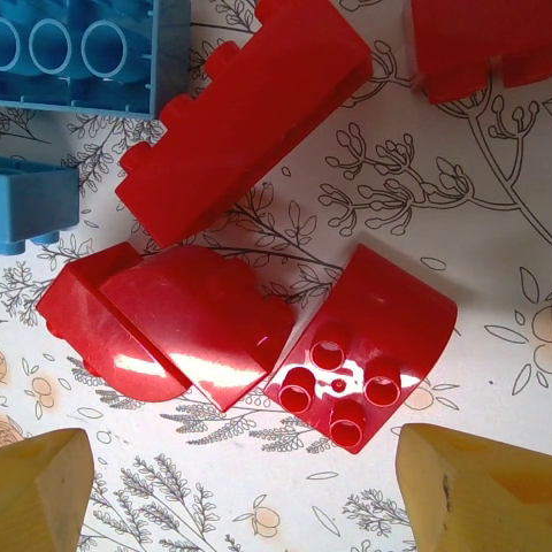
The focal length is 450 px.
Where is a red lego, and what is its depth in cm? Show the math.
Position in the image: (375, 339)
Endpoints: (315, 428), (414, 277)
Span in the image = sqrt((414 - 315)**2 + (428 - 277)**2) = 181 px
True span ~ 5.0 cm
Distance = focal length * true span / span in the image = 450 * 5.0 / 181 = 12.4 cm
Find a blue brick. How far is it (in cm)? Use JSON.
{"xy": [7, 201], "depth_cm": 12.1}
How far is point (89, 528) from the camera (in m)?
0.194
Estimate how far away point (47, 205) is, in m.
0.136
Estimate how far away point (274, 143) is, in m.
0.097
